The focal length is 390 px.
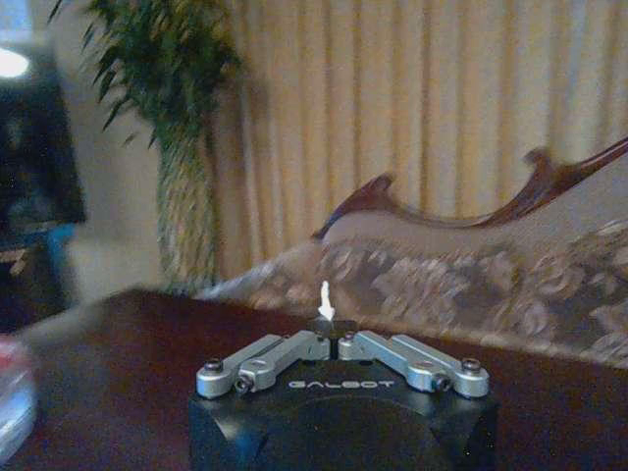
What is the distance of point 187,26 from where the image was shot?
1.736 metres

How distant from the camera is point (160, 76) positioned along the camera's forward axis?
1751 mm

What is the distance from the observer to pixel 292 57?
2205mm

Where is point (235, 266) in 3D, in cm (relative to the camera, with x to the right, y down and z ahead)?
(-53.0, 20.1, 276.7)

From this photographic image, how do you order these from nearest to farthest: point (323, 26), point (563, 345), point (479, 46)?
1. point (563, 345)
2. point (479, 46)
3. point (323, 26)

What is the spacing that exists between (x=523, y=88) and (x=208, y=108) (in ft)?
4.977

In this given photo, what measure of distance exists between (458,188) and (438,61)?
25.15 inches

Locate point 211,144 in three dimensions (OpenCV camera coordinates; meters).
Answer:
(-0.660, -0.632, 2.576)

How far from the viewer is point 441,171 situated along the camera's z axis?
6.536 feet

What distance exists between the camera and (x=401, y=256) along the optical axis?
1.396 m

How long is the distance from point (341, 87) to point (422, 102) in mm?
454

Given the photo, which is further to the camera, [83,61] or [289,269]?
[83,61]

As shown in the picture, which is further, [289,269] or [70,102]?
[70,102]

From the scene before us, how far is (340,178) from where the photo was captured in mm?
2260

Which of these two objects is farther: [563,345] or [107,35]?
[107,35]

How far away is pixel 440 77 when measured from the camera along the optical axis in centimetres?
188.4

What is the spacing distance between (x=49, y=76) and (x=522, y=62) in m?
2.260

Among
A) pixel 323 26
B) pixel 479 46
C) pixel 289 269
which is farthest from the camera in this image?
pixel 323 26

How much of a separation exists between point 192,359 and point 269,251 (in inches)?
85.91

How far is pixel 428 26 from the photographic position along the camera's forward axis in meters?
1.855

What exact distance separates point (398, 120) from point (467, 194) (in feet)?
1.736

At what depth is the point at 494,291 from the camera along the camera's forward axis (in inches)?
49.07

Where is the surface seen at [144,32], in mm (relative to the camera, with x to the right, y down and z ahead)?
(-723, -903, 1667)
